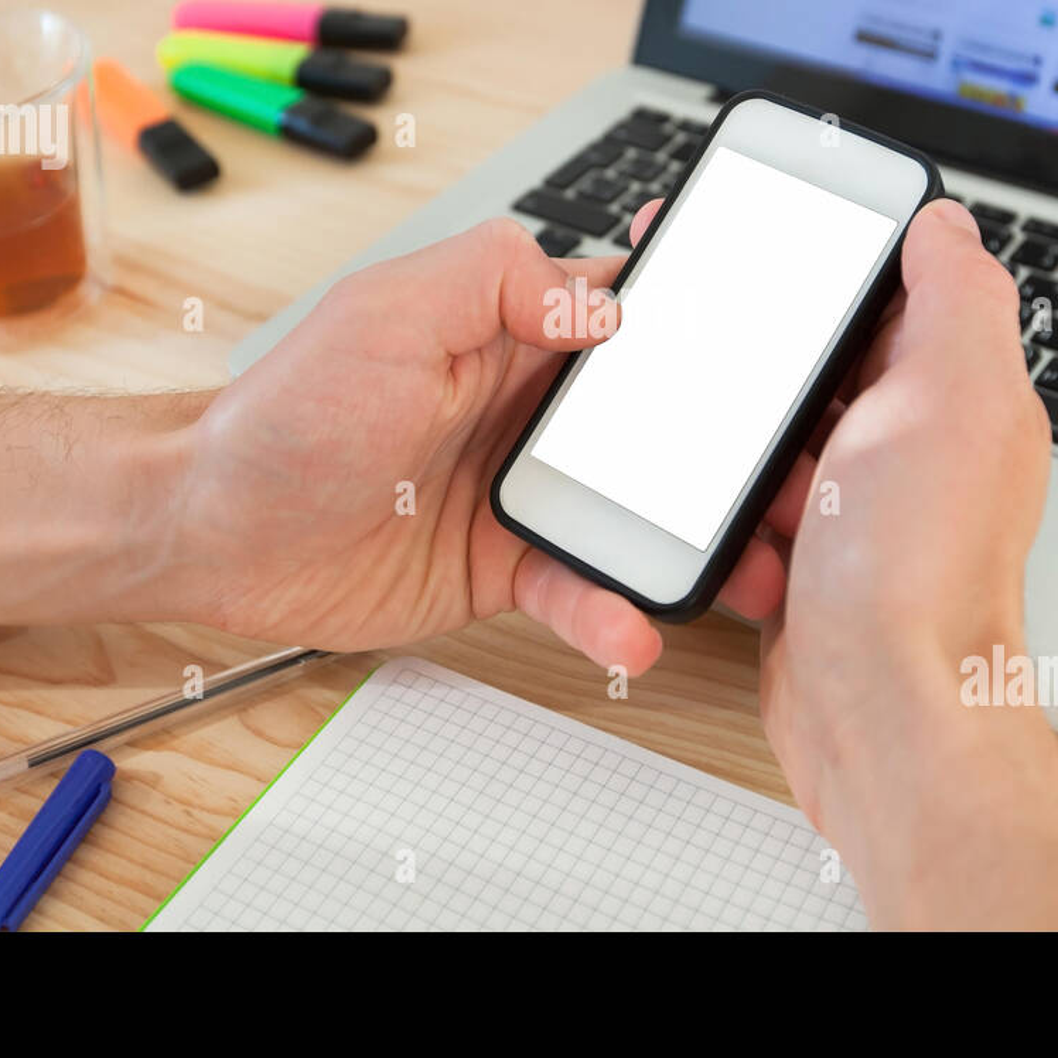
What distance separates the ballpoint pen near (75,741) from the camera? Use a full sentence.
The distance between the lens and the ballpoint pen near (75,741) is 47.3 cm.
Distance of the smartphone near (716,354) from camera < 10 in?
no
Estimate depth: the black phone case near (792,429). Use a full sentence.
The distance between the lens and the black phone case near (792,429) is 47.6 cm.
